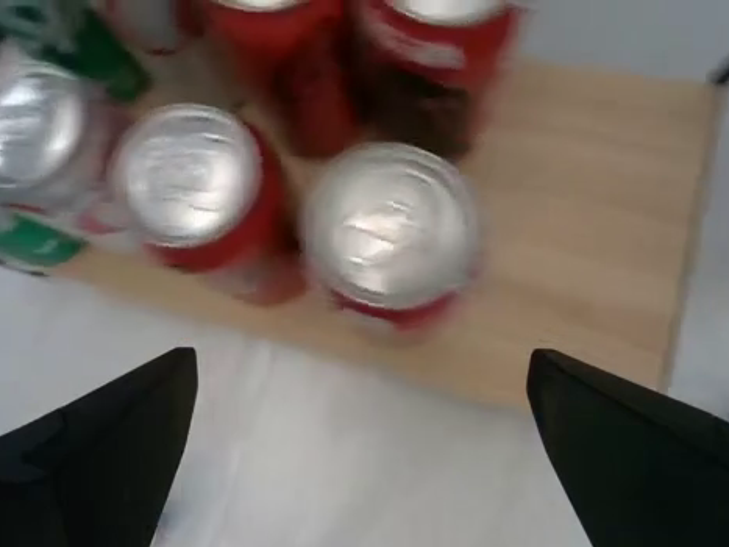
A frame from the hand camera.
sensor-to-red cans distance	161 millimetres.
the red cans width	55 millimetres.
